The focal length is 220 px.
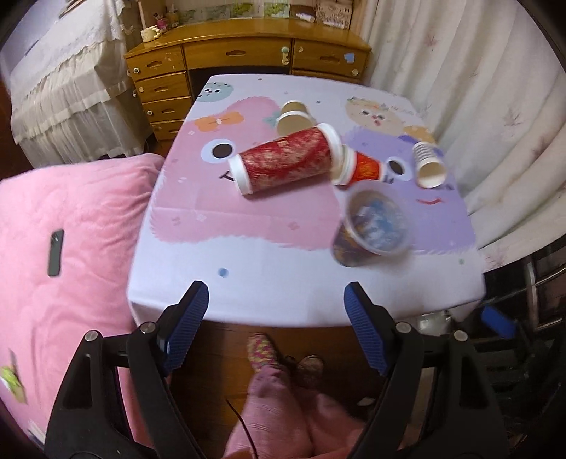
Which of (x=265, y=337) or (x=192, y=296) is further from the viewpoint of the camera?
(x=265, y=337)

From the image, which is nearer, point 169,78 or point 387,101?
point 387,101

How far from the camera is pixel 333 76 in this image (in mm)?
890

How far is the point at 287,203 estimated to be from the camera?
35.8 cm

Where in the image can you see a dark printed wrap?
(350, 248)

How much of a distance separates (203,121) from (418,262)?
53.5 cm

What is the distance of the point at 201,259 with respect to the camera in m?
0.31

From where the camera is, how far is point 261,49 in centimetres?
78.5

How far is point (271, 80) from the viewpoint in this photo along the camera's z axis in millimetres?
555

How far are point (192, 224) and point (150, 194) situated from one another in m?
0.31

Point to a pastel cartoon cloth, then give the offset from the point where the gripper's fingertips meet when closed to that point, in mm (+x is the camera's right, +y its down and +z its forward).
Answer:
(248, 254), offset (-44, 9, 185)

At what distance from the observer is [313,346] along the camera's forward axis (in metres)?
0.86

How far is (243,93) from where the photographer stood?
1.677 ft

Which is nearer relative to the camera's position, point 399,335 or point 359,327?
point 399,335

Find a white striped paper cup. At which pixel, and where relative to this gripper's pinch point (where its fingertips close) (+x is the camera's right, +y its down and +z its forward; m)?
(430, 164), offset (0.323, -0.163, 0.239)

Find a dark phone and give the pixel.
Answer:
[56,252]

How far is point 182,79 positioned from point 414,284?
1.29m

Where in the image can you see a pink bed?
(71,230)

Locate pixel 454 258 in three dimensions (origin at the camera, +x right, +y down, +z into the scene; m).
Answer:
(0.354, 0.069, 0.331)

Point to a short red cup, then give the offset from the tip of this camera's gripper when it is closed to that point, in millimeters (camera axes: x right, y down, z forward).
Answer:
[364, 166], offset (145, -133, 207)

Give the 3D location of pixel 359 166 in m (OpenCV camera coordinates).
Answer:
(0.134, -0.097, 0.336)

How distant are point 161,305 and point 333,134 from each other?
375 mm

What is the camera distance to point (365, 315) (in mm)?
85
